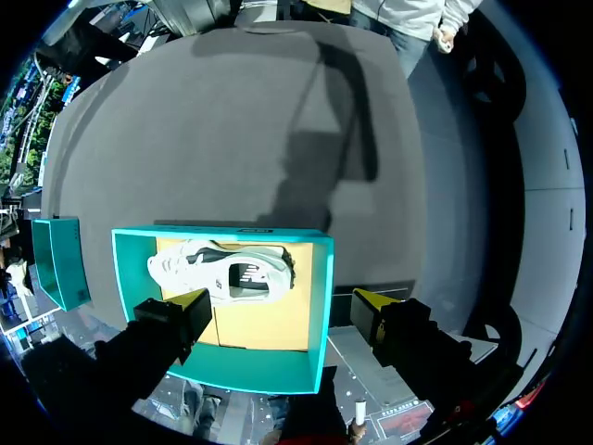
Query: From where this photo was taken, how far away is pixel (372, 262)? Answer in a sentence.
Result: The scene depth at pixel (372, 262) is 39 centimeters.
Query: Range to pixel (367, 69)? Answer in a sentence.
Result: Relative to the camera, pixel (367, 69) sits at a depth of 37 centimeters.
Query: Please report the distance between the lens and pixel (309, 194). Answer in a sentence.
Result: Looking through the camera, pixel (309, 194) is about 38 centimeters away.
